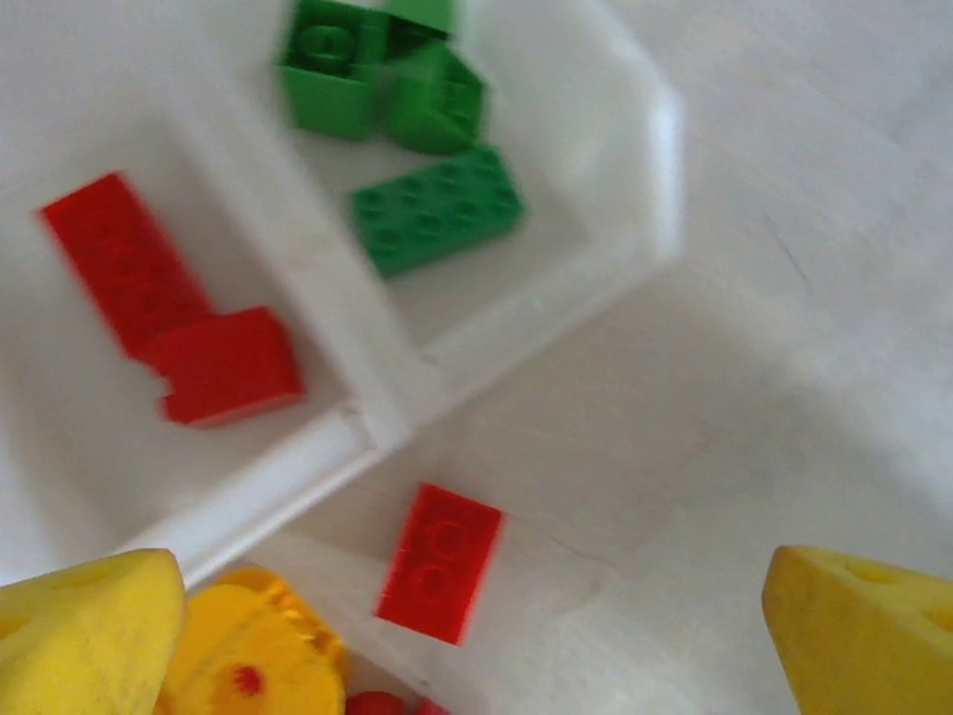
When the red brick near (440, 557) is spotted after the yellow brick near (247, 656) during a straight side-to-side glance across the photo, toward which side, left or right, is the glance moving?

right

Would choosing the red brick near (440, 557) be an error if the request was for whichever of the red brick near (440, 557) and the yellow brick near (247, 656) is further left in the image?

yes

